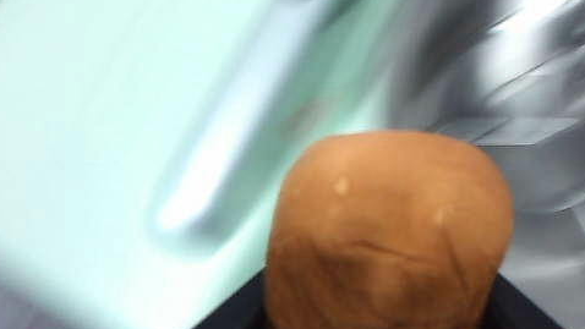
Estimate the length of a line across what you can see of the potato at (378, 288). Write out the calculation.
Real size ≈ 4.0 cm
Edge pixels: (266, 284), (487, 293)
Size in pixels = √((487 − 266)² + (293 − 284)²) = 221 px
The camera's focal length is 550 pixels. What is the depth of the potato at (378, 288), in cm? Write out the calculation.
Depth = focal length × real size ÷ size in pixels = 550 × 4.0 ÷ 221 = 10.0 cm
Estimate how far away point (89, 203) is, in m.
0.23
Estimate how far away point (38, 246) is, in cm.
23.6
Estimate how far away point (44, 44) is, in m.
0.24
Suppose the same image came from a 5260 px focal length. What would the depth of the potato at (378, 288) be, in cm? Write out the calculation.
Depth = focal length × real size ÷ size in pixels = 5260 × 4.0 ÷ 221 = 95.2 cm
